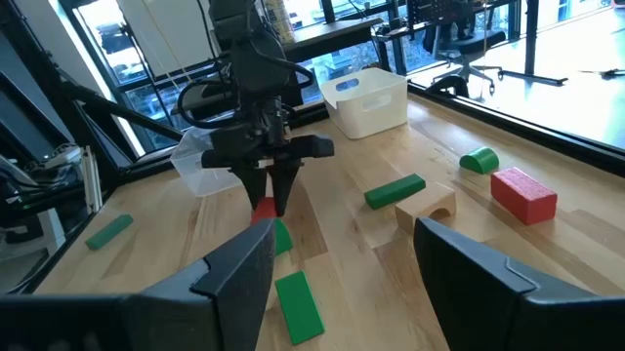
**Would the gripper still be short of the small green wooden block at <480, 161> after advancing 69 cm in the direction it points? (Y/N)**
N

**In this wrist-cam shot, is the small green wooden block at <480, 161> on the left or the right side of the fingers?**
right

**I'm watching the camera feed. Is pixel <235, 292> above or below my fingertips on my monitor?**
below

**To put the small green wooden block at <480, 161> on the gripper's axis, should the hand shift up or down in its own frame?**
down

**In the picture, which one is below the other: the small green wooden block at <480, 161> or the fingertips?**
the fingertips

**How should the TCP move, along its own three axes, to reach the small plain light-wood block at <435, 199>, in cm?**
11.4 cm right / 8.7 cm down / 21.5 cm forward

